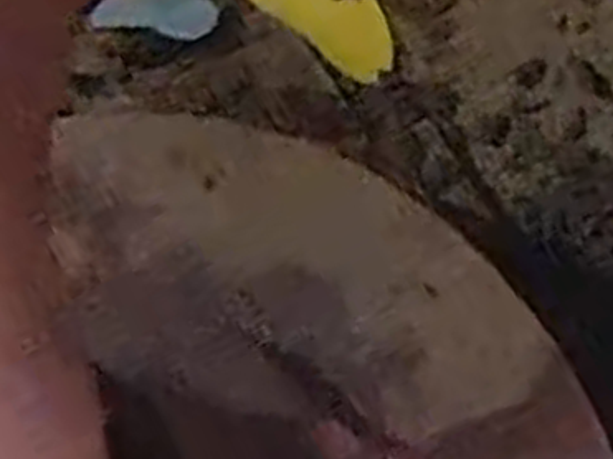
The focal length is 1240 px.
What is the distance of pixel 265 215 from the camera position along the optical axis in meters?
0.538

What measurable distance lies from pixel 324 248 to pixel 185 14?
0.199 metres

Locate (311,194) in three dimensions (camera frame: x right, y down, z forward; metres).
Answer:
(0.002, -0.016, 0.549)

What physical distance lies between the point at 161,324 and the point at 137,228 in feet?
0.148

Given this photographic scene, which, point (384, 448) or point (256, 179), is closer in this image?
point (384, 448)

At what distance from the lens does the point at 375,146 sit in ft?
2.080

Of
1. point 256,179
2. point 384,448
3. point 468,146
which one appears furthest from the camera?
point 468,146

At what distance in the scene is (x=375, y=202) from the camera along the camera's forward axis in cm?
55.6

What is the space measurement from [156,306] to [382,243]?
0.352 feet

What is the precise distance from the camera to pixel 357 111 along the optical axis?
64.5 cm

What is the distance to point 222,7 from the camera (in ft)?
2.233

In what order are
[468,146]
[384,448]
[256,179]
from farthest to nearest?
[468,146], [256,179], [384,448]

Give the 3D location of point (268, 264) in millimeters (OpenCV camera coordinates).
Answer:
(-16, 15, 527)

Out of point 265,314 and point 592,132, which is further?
point 592,132

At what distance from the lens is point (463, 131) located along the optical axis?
0.644 metres

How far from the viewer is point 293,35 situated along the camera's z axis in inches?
26.41

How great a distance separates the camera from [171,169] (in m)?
0.533

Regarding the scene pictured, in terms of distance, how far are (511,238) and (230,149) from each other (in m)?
0.155

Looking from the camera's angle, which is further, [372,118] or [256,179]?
[372,118]

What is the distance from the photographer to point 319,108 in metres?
0.643

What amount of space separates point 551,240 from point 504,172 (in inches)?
1.73

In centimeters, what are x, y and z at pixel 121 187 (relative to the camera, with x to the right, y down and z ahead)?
(-7.8, -1.8, 52.2)

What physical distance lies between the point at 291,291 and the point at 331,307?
0.059 feet
